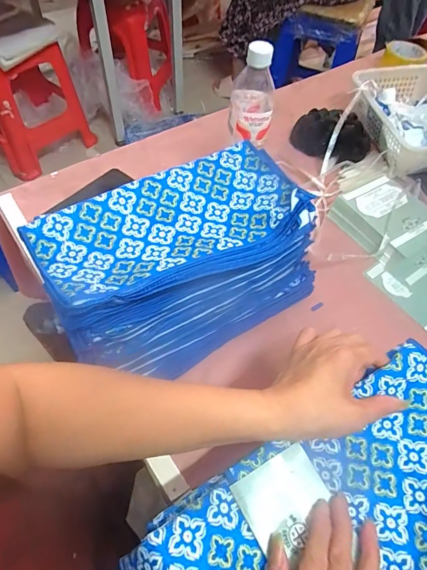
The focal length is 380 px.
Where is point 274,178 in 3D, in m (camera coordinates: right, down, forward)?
(0.076, -0.132, 0.469)

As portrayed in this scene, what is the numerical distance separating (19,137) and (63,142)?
0.234 m

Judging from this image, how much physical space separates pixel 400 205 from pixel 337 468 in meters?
0.468

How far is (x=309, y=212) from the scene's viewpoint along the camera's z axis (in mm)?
430

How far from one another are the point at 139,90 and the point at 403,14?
4.505 feet

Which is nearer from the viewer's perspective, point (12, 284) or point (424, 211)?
point (424, 211)

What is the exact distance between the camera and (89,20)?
5.302 feet

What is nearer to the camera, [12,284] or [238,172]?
[238,172]

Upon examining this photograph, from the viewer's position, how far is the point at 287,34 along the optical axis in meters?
1.641

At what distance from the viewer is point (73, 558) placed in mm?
236

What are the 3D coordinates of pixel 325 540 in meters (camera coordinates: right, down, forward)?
(0.089, 0.205, 0.303)

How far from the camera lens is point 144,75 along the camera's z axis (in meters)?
1.901

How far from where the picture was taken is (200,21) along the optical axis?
2.451 meters

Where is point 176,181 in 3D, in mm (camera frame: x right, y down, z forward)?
(-44, -124, 456)

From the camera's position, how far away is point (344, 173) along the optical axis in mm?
699

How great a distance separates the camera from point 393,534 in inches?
12.40

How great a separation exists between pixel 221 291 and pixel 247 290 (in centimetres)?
3.9

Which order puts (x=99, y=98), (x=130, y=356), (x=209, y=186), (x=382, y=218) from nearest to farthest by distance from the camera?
(x=130, y=356)
(x=209, y=186)
(x=382, y=218)
(x=99, y=98)

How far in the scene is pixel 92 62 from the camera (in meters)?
1.741

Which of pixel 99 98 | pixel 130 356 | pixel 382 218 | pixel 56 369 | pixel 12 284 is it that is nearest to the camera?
pixel 56 369

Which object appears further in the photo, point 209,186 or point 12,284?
point 12,284

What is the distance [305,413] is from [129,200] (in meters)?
0.294

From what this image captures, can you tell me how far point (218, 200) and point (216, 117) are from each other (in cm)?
39.4
